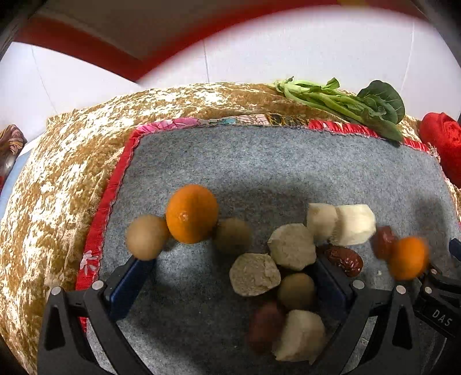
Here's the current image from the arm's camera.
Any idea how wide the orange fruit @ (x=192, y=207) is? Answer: about 2.6 cm
